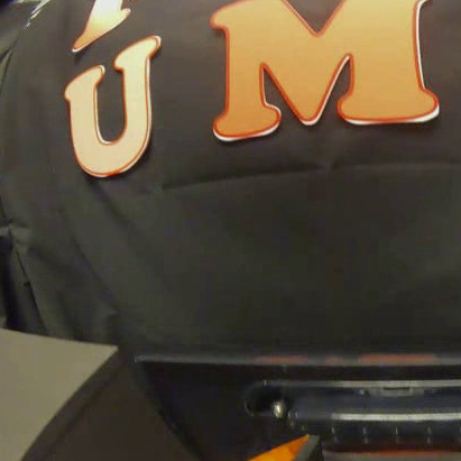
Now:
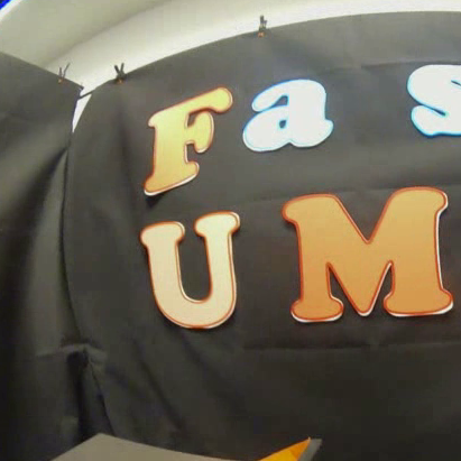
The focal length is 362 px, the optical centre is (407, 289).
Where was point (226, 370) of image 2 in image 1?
[144, 221]
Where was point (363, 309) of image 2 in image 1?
[309, 115]
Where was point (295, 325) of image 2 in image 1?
[219, 148]
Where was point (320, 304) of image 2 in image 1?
[250, 115]
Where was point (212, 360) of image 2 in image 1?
[131, 212]
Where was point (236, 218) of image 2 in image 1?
[157, 40]
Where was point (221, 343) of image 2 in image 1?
[138, 188]
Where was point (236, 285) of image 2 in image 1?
[151, 112]
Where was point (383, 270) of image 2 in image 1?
[337, 66]
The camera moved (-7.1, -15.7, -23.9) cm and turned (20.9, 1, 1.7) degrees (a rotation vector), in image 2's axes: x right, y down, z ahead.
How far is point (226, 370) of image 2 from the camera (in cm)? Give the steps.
Same point in image 1: (144, 221)
Lens distortion: too large to triangulate
Depth by eye ≈ 80.1 cm
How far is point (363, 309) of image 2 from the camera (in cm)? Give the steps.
Same point in image 1: (309, 115)
Lens distortion: too large to triangulate
Depth by eye ≈ 80.8 cm
